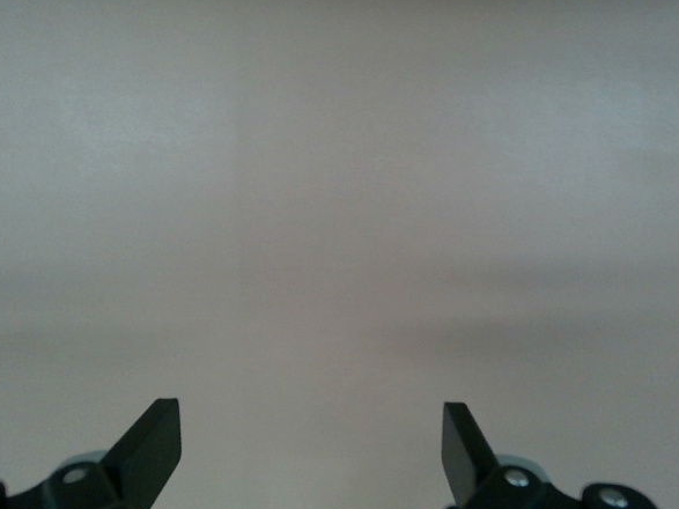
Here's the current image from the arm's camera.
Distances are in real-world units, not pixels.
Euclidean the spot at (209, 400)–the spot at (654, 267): 58.5 cm
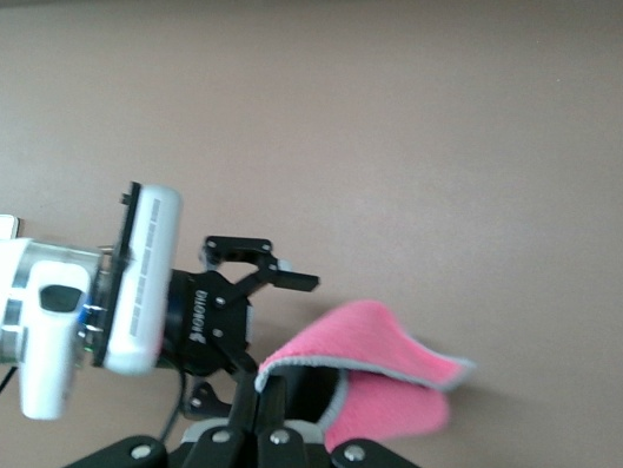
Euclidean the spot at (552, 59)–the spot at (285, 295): 40.7 cm
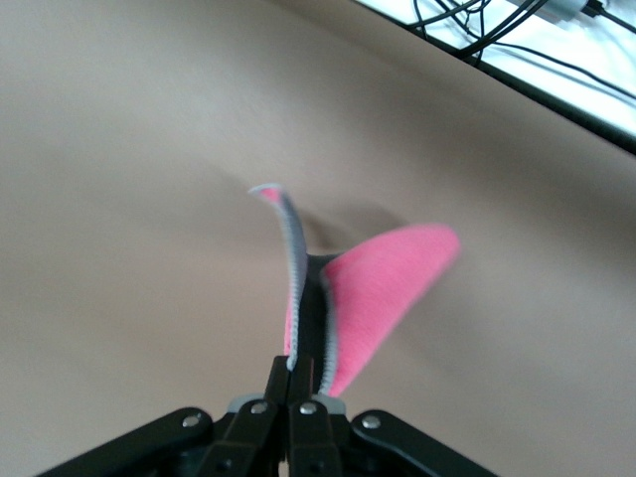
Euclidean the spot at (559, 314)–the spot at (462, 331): 11.1 cm
